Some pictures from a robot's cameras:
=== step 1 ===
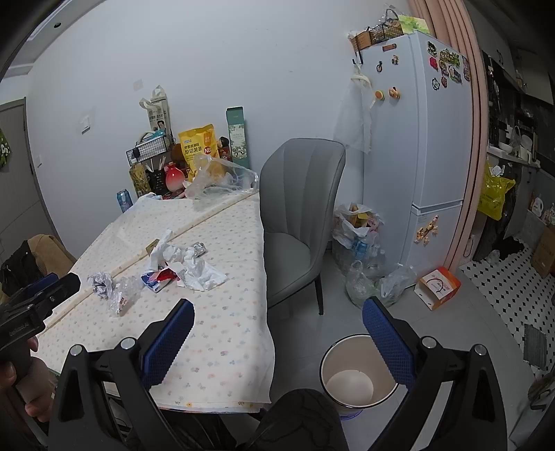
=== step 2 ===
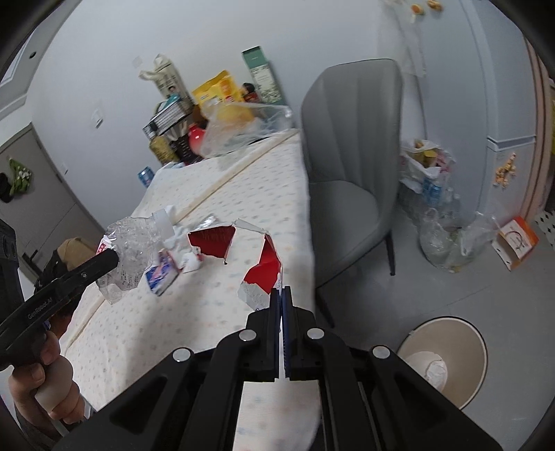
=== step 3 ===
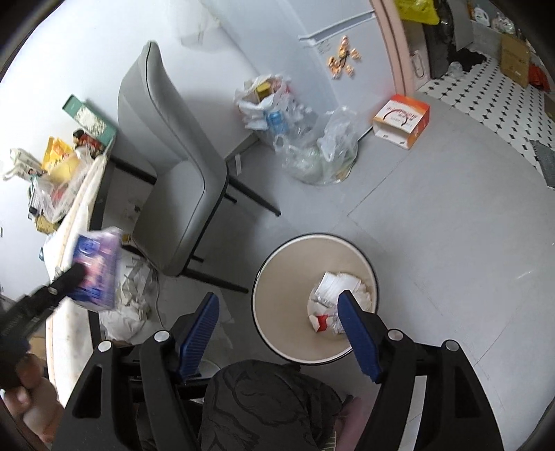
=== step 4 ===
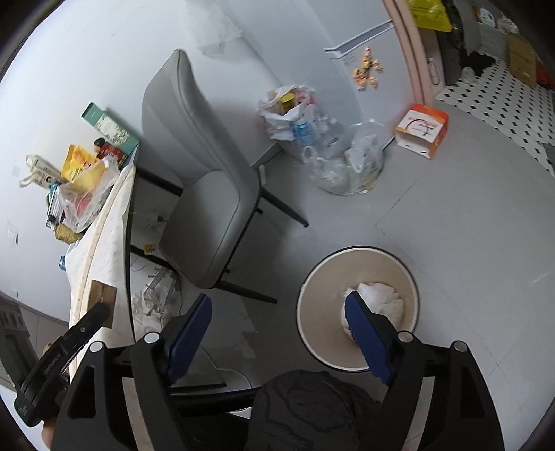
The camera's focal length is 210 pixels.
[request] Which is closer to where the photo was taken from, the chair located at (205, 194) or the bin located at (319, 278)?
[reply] the bin
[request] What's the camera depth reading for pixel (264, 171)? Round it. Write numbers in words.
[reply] one hundred thirty-two centimetres
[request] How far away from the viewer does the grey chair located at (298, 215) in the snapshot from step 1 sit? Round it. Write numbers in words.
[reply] ninety-eight centimetres
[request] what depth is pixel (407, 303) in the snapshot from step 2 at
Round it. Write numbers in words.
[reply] seventy-eight centimetres
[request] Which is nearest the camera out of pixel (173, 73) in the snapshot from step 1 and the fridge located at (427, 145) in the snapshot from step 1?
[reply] the fridge located at (427, 145) in the snapshot from step 1
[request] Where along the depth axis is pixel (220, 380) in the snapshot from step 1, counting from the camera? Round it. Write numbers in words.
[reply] twenty-three centimetres
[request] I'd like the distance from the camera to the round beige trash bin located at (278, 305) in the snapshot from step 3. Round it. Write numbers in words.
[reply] forty-six centimetres
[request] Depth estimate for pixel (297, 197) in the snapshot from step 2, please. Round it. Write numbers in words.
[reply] thirty-two centimetres
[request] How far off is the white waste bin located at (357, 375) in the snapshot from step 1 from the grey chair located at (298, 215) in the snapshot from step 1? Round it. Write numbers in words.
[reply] seventy-three centimetres
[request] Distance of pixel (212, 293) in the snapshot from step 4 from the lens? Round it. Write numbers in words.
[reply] one hundred fifteen centimetres
